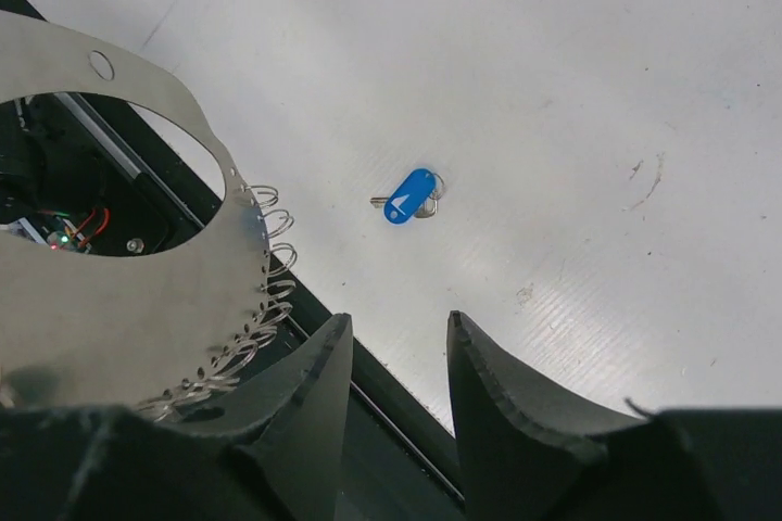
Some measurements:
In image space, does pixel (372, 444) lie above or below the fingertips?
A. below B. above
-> A. below
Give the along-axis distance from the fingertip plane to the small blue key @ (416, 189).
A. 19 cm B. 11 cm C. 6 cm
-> A. 19 cm
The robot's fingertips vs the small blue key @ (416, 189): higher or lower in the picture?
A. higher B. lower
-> B. lower
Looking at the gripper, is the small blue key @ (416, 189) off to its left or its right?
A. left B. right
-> B. right
